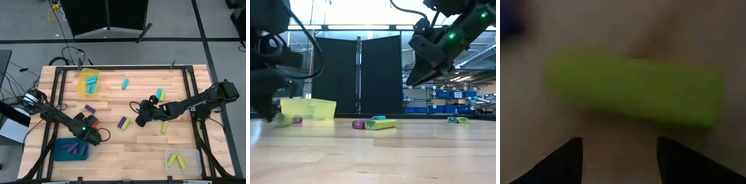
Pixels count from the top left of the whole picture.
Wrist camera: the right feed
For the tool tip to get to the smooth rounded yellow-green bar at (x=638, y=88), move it 0.6 cm right, 3.0 cm up and 0.0 cm forward.
